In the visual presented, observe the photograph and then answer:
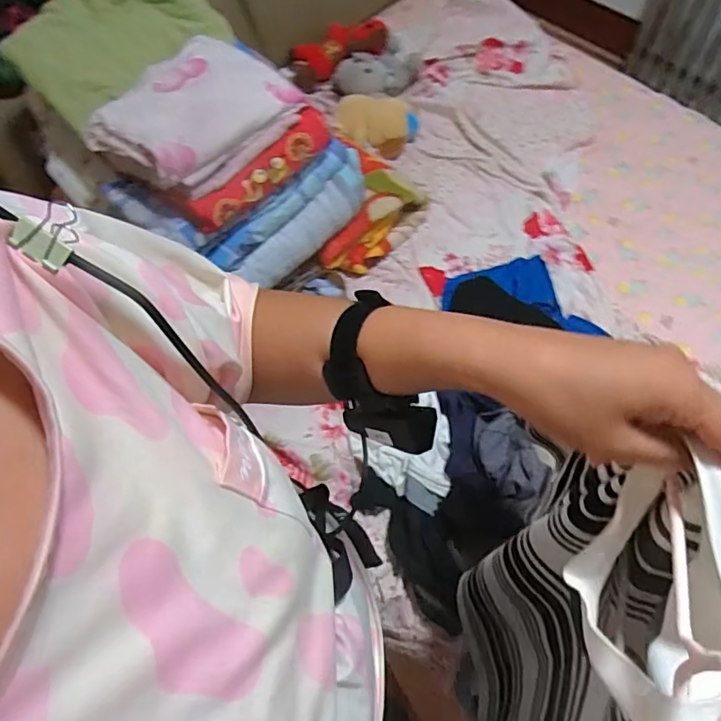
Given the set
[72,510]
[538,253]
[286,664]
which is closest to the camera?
[72,510]

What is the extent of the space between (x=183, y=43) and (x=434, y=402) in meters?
0.91

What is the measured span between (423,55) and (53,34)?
106.9 centimetres

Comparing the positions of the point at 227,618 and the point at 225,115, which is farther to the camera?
the point at 225,115

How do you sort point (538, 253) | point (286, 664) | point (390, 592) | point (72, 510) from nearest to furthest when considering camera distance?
point (72, 510) → point (286, 664) → point (390, 592) → point (538, 253)

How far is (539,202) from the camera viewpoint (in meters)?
1.47

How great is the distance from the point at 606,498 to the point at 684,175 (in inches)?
58.31

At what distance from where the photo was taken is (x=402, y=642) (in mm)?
1017

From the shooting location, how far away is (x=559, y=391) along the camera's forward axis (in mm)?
289

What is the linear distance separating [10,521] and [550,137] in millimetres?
1696

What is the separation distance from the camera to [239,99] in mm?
1057

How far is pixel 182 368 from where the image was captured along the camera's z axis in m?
0.33

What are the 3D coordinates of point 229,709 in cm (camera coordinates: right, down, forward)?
(-6.7, 17.8, 28.3)

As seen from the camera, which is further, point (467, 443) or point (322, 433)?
point (322, 433)

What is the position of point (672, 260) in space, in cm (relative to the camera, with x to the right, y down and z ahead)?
(76.5, -24.5, 136.1)

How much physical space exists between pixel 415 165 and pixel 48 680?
1.60 meters

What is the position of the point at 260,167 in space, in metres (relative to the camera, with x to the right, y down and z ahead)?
(-0.194, -0.373, 1.077)

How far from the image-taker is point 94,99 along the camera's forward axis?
1.12m

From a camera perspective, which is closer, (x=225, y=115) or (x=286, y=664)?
(x=286, y=664)

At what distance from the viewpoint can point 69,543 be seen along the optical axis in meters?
0.23

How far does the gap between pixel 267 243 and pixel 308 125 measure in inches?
9.89

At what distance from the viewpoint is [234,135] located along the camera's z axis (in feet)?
3.46

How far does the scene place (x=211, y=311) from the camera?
0.37m
